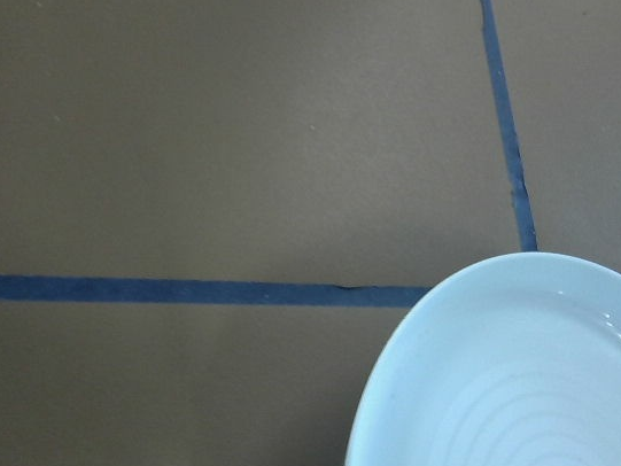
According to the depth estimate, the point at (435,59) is 29.1 centimeters from the camera.
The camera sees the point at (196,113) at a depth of 24.2 centimeters.
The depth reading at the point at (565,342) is 22.1 centimeters.
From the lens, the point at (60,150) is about 22.0 centimeters away.
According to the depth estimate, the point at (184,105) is 24.2 centimeters from the camera.
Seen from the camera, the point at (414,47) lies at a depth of 28.9 centimeters.
